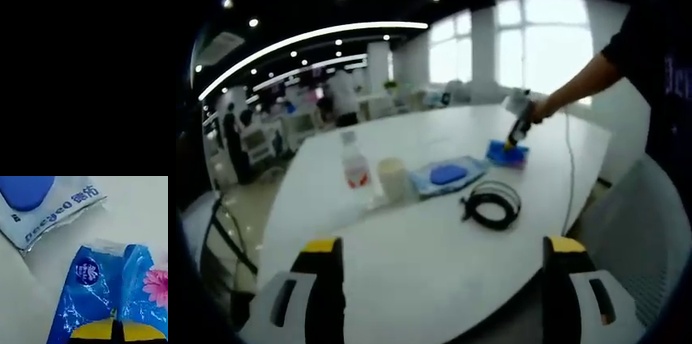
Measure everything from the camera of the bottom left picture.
Prompt: Need to know the nearer one: the surface at [60, 325] or the surface at [10, 236]. Tell me briefly.
Response: The surface at [60, 325] sits closer.

Prompt: What's the range from the camera to the surface at [144, 316]? Roughly is fine. Tell me briefly.
Response: Close to 10 cm.

Prompt: How far into the scene is the surface at [82, 230], counting from the camera? Roughly is fine. Tell me briefly.
Response: Estimated at 18 cm.

Prompt: The surface at [23, 195] and the surface at [124, 314]: distance? Roughly is fine. Tell me briefly.
Response: My estimate is 17 cm.

Prompt: what depth is the surface at [124, 314] at
Roughly is fine. Tell me briefly.
Response: Around 10 cm.

Prompt: So how far away from us is the surface at [10, 231] in this picture? Roughly is fine. Tell me briefly.
Response: Around 18 cm.

